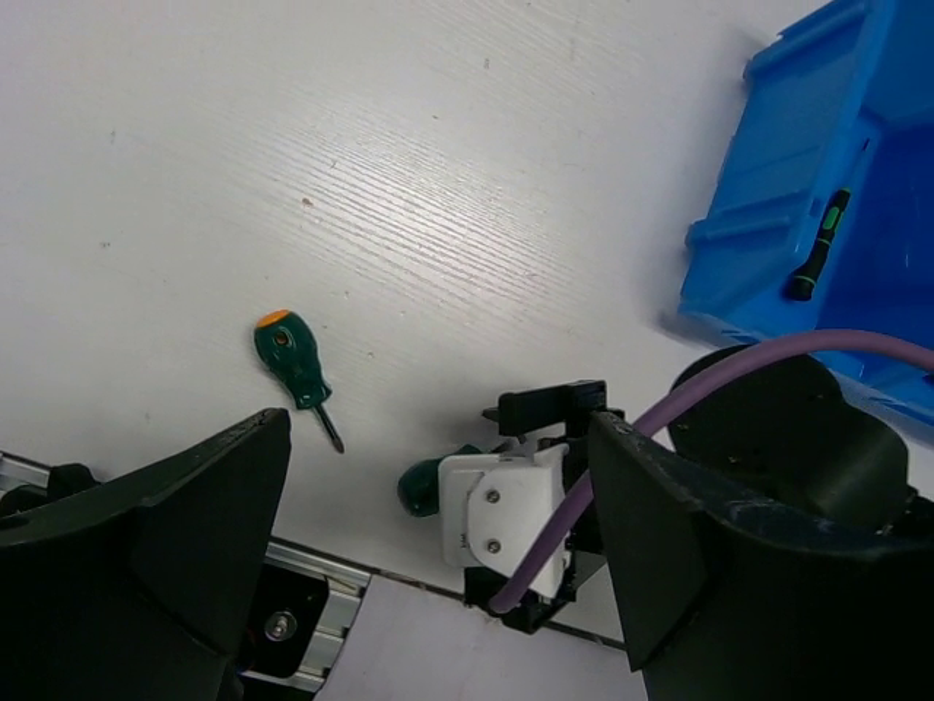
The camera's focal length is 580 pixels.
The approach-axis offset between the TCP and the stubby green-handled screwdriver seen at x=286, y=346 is 134 mm.
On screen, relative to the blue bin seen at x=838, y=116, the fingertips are lower.
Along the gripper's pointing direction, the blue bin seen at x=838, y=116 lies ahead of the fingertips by 236 mm.
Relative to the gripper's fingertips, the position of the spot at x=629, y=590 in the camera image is lower.
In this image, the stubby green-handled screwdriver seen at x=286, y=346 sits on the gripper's left.
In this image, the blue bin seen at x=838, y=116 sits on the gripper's right.
